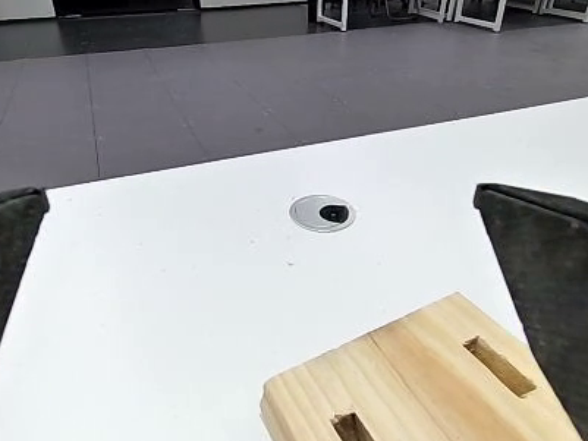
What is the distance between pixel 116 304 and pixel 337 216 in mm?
201

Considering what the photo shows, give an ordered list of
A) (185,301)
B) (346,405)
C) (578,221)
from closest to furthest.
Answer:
(578,221) → (346,405) → (185,301)

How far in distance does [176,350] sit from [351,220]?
19.3 centimetres

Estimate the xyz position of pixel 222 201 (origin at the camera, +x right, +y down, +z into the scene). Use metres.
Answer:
(-0.070, -0.019, 0.430)

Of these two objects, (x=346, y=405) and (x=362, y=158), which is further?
(x=362, y=158)

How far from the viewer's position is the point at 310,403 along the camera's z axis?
0.225 meters

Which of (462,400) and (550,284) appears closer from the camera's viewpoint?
(550,284)

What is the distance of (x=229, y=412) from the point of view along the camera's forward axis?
0.808 feet

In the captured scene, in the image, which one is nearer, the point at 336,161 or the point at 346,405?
the point at 346,405

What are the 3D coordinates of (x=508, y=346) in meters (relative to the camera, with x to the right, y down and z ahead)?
(0.120, 0.070, 0.257)

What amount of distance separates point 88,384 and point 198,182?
0.794 ft

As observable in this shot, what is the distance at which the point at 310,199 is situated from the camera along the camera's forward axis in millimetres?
435

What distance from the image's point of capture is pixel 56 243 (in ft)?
1.221

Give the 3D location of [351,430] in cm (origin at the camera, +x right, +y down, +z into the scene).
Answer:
(2.8, 10.2, 22.5)

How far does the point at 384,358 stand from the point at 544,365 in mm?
177

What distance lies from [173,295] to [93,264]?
0.079 m

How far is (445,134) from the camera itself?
1.896 feet

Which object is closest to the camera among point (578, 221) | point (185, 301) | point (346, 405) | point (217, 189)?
point (578, 221)

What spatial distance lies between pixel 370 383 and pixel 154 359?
13.0cm

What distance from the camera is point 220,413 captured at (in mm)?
245

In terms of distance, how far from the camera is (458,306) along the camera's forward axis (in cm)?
28.1

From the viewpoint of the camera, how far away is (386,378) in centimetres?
23.6

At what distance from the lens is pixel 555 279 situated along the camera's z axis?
0.072 meters
